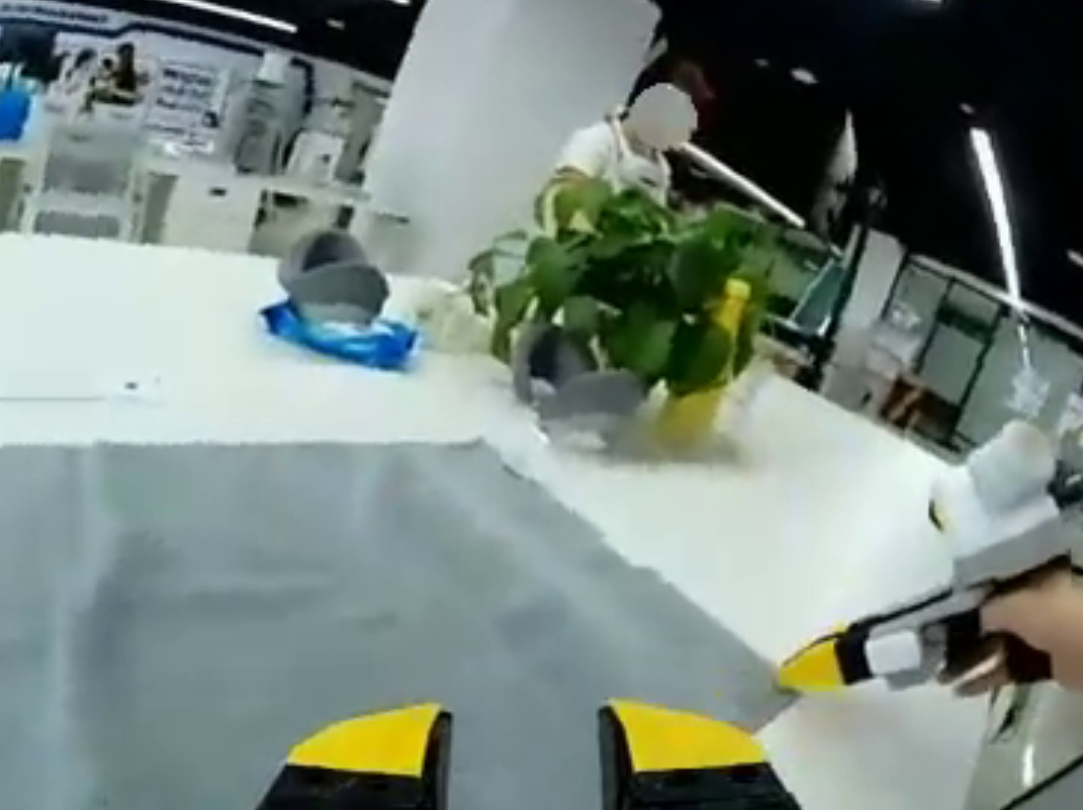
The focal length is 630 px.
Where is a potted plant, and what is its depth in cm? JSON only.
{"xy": [621, 271], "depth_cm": 68.1}
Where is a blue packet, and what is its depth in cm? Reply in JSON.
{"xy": [384, 345], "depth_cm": 66.0}
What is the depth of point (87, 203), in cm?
189.6
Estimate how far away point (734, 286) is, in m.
0.71
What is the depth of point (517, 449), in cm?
57.8
